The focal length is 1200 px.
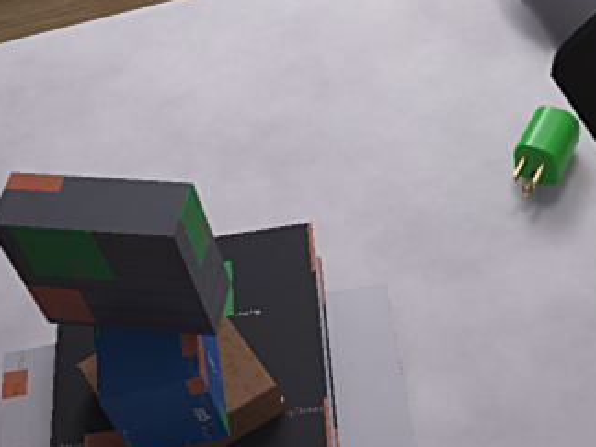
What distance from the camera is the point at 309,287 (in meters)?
0.65

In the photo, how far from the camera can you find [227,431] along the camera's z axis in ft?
1.86

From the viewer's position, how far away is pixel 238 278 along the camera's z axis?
663mm

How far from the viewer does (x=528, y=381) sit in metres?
0.66

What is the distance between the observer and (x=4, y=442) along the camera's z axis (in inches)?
26.16

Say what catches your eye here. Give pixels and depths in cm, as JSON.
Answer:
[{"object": "box", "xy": [113, 252], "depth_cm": 50.4}, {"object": "charger", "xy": [545, 148], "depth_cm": 71.7}]
